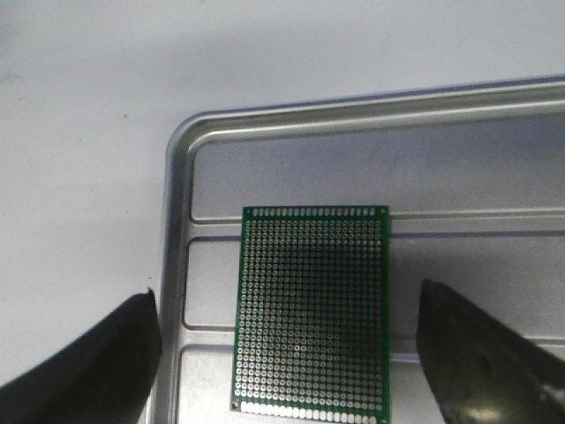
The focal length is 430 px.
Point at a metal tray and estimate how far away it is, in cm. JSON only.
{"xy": [177, 266], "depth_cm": 19.1}
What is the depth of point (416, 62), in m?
0.19
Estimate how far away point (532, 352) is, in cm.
7.9
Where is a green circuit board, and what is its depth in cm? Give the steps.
Location: (311, 309)
Edges: (236, 314), (387, 314)
Apparent size = 387 - 236 = 151 px
Actual size ≈ 6.1 cm
Distance = focal length × actual size / apparent size = 430 × 6.1 / 151 = 17.4 cm
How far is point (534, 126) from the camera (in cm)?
16.7
